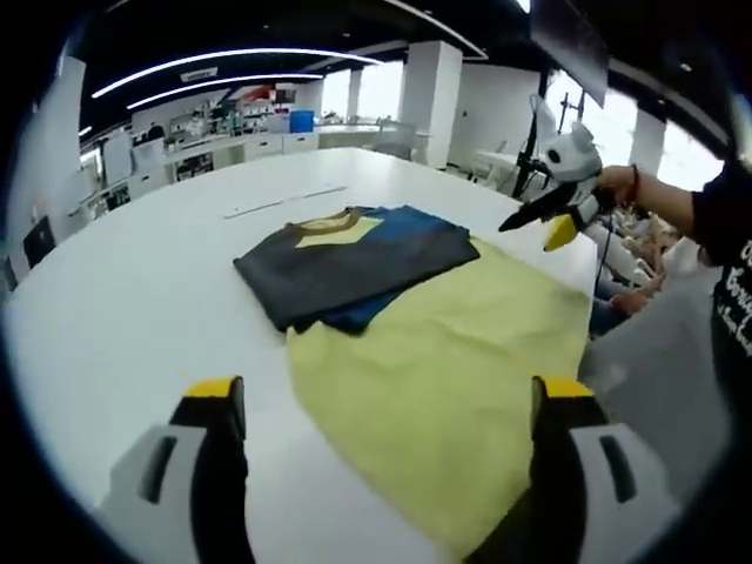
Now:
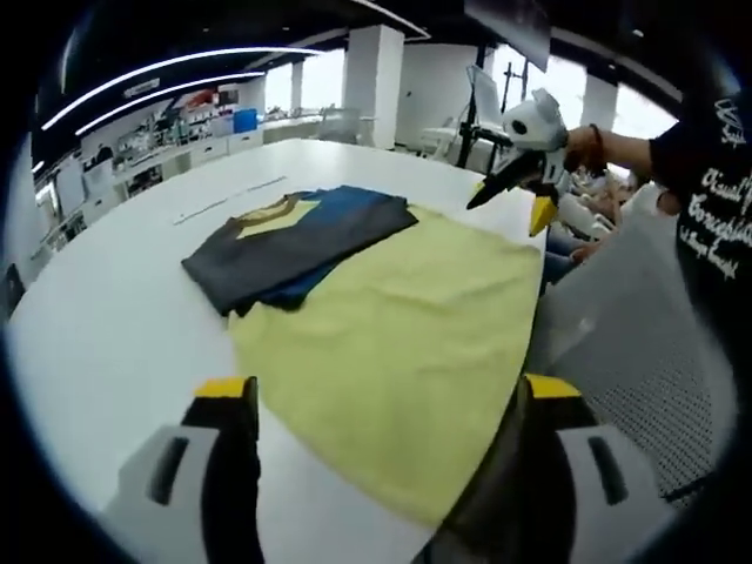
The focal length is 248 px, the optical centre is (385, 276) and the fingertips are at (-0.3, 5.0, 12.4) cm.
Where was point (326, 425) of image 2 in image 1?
[379, 456]
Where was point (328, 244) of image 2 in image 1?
[392, 269]
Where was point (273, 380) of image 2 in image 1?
[330, 406]
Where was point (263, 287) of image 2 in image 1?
[325, 306]
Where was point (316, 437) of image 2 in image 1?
[368, 466]
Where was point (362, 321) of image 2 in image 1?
[424, 356]
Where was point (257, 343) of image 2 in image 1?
[317, 366]
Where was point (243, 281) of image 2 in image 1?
[303, 296]
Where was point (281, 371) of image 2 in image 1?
[340, 398]
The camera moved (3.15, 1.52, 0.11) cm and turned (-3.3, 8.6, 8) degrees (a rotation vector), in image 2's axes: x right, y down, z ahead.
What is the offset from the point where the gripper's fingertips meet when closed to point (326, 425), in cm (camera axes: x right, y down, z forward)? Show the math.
Match in image 1: (379, 456)
Lens distortion: too large to triangulate
Depth: about 14.0 cm
Right of the camera: about -4.0 cm
Down from the camera: about 9.9 cm
From the fingertips = (right, down, depth) - fingertips = (-4.0, 9.9, 14.0) - (-0.3, 5.0, 12.4) = (-3.7, 4.9, 1.6) cm
Between the fingers? no
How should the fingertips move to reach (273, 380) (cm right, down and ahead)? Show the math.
Match in image 1: (330, 406)
Lens distortion: too large to triangulate
Depth: about 16.1 cm
Right of the camera: about -8.5 cm
Down from the camera: about 7.8 cm
From the fingertips = (right, down, depth) - fingertips = (-8.5, 7.8, 16.1) - (-0.3, 5.0, 12.4) = (-8.2, 2.8, 3.7) cm
Between the fingers? no
